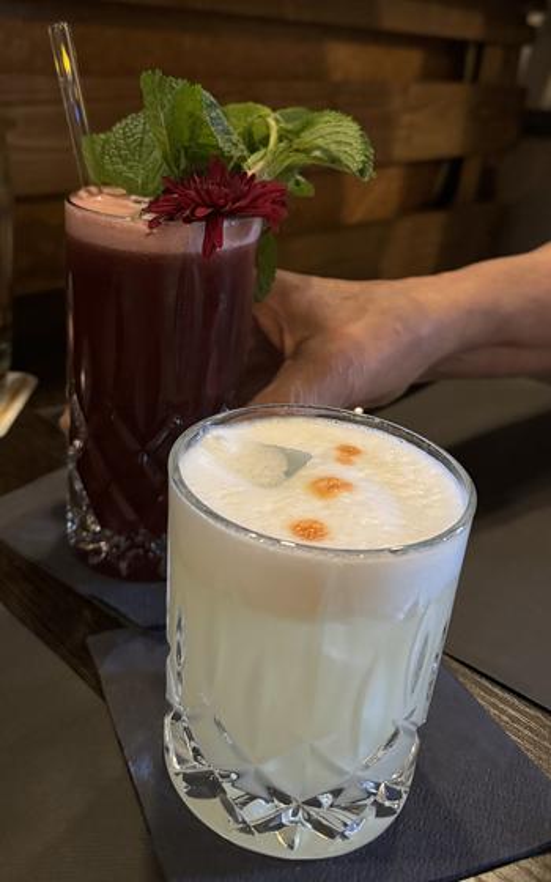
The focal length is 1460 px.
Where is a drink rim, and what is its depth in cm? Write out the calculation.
Position in the image: (329, 415)
Endpoints: (169, 459), (474, 500)
Size in pixels = sqrt((474 - 169)**2 + (500 - 459)**2) = 308 px
Actual size ~ 9.5 cm
Distance from the camera = focal length * actual size / size in pixels = 1460 * 9.5 / 308 = 45.0 cm
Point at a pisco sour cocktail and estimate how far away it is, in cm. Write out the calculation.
Position in the image: (304, 621)
Endpoints: (282, 854), (326, 410)
Size in pixels = sqrt((326 - 282)**2 + (854 - 410)**2) = 446 px
Actual size ~ 13.1 cm
Distance from the camera = focal length * actual size / size in pixels = 1460 * 13.1 / 446 = 42.9 cm
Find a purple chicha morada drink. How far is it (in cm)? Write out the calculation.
Position in the image: (170, 289)
Endpoints: (90, 563), (232, 104)
Size in pixels = sqrt((232 - 90)**2 + (563 - 104)**2) = 480 px
Actual size ~ 17.0 cm
Distance from the camera = focal length * actual size / size in pixels = 1460 * 17.0 / 480 = 51.7 cm
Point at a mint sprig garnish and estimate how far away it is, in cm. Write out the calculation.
Position in the image: (225, 137)
Endpoints: (87, 137), (370, 147)
Size in pixels = sqrt((370 - 87)**2 + (147 - 137)**2) = 283 px
Actual size ~ 9.8 cm
Distance from the camera = focal length * actual size / size in pixels = 1460 * 9.8 / 283 = 50.6 cm
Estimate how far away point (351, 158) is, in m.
0.509
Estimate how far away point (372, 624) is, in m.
0.411
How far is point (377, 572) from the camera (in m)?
0.401
